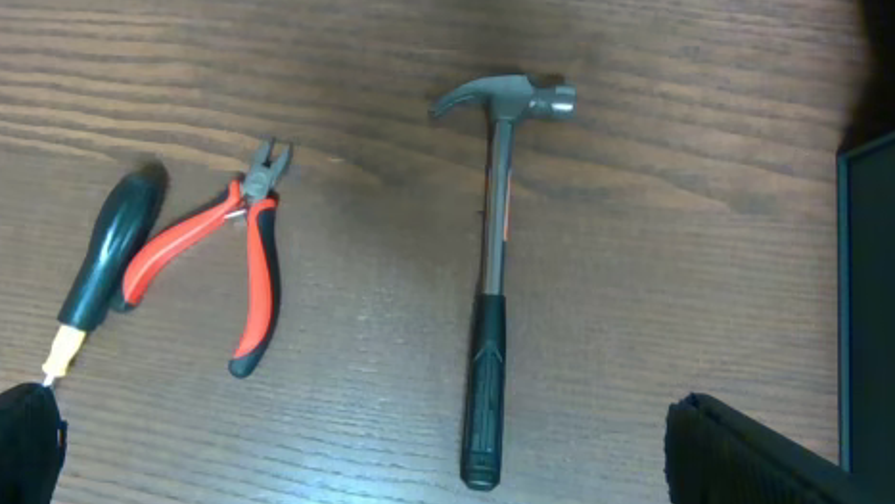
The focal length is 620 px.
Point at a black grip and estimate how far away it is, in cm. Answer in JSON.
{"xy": [487, 347], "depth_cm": 27.1}
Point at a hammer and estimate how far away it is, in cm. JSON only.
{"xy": [512, 100], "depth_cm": 29.0}
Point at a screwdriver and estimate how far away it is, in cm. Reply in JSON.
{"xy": [125, 221], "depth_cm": 28.7}
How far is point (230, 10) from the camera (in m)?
0.324
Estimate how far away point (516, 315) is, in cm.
28.2
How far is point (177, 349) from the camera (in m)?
0.291
